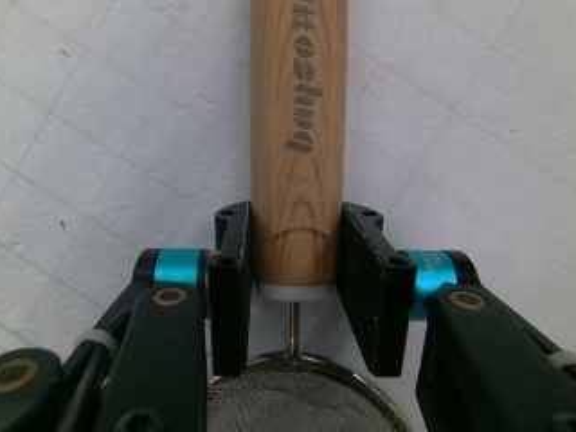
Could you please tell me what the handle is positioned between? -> The handle is between the two black jaws of the gripper.
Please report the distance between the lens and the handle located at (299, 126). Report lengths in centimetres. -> 8.1
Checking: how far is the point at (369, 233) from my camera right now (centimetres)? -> 7.9
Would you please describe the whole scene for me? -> A black gripper with bright blue parts has its two jaws on either side of a light brown wooden handle with grey lettering. A thin metal rod joins the handle to a round wire-mesh strainer, which is partly visible at the bottom. The background is a pale surface marked with faint lines.
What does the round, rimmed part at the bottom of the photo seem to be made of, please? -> It seems to be made of metal, with a fine wire mesh inside a shiny rim.
